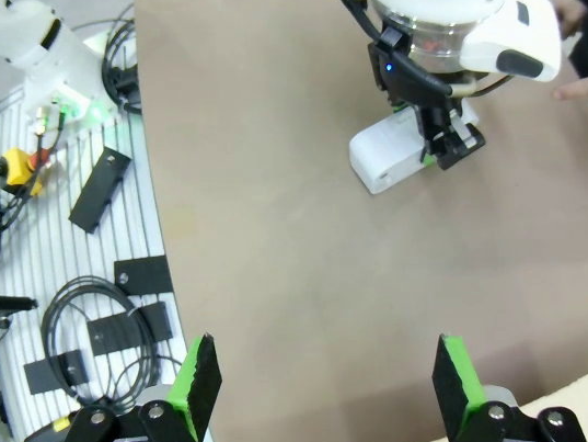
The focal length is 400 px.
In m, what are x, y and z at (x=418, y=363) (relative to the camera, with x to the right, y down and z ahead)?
(0.132, 0.151, 0.389)

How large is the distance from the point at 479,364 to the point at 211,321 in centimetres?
30.0

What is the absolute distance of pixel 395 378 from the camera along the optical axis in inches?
15.33

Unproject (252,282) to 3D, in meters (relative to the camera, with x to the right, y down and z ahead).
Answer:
(-0.046, 0.067, 0.434)

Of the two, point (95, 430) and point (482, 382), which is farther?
point (482, 382)

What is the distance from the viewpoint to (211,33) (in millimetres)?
521

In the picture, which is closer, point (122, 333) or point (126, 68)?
point (122, 333)

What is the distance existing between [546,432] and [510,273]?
369 millimetres

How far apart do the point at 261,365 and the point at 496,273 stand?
27.8cm

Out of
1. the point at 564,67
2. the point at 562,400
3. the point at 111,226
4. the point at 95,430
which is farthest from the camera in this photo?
the point at 111,226

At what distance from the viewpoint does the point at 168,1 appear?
0.553 meters

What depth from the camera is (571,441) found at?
66mm

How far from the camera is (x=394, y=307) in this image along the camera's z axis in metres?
0.406

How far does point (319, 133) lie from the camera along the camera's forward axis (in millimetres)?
461

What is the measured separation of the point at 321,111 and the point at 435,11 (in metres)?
0.278

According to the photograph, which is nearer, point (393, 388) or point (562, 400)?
point (562, 400)

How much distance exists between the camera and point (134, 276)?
59.7cm

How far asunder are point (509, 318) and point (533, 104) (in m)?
0.271

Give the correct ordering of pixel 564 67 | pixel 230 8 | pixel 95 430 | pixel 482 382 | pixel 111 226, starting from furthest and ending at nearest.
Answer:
pixel 111 226
pixel 230 8
pixel 564 67
pixel 482 382
pixel 95 430

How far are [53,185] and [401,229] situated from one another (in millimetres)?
646

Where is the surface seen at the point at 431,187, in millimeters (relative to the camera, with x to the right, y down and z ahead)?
(155, -39, 429)

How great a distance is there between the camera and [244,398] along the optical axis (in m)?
0.407

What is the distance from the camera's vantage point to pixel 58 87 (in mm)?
605
